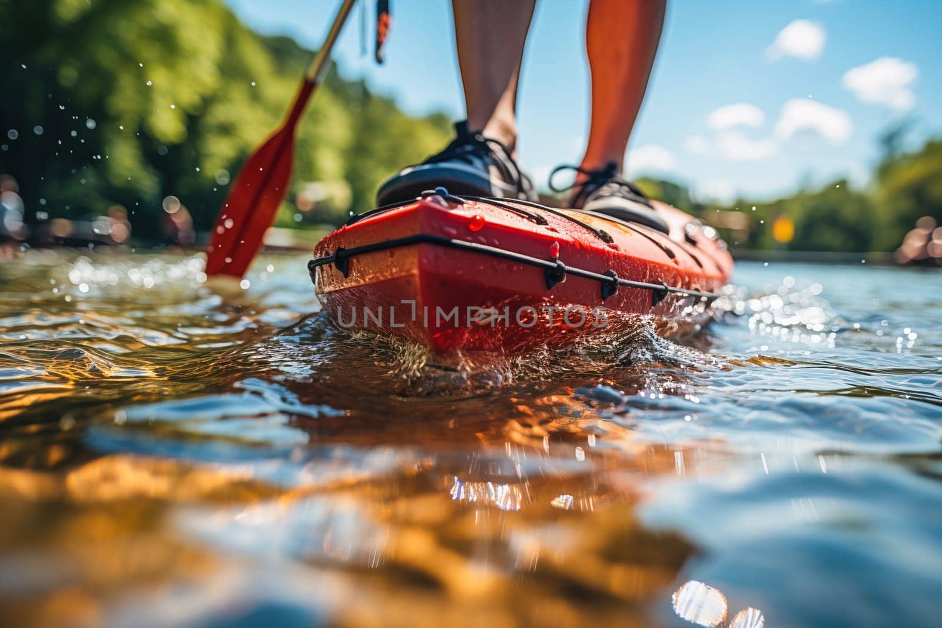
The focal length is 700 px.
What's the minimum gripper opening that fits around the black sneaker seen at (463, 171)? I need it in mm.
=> Maybe 115 millimeters.
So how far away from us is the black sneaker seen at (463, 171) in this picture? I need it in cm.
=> Approximately 108.8 centimeters.
